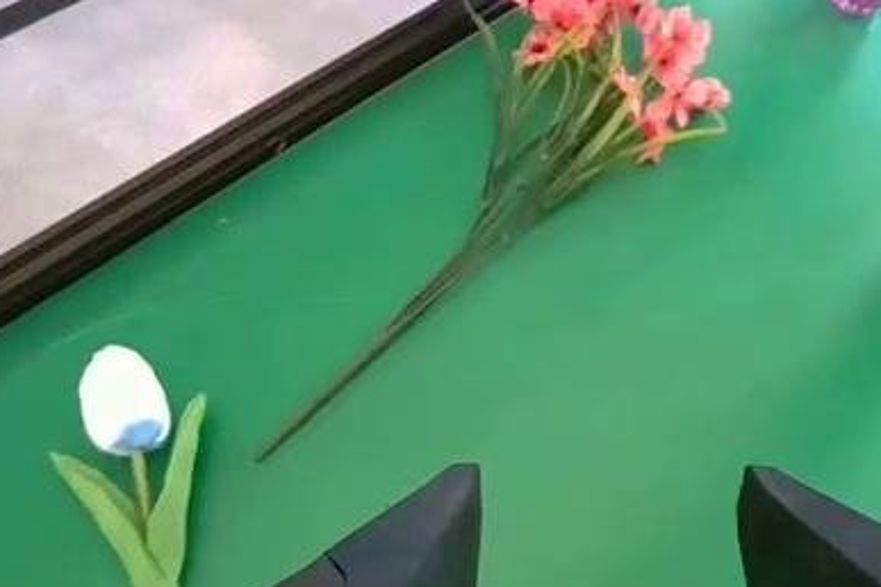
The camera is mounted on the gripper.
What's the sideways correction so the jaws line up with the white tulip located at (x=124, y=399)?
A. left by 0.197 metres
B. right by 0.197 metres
A. left by 0.197 metres
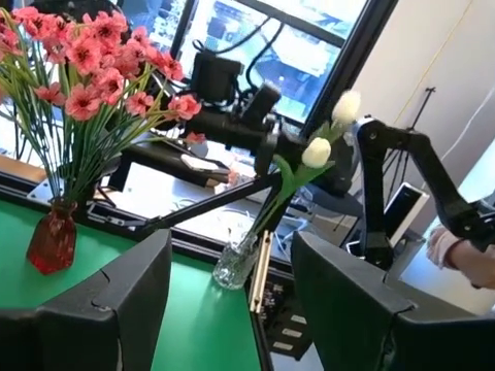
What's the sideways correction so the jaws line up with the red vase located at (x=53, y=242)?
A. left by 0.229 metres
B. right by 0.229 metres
A. left by 0.229 metres
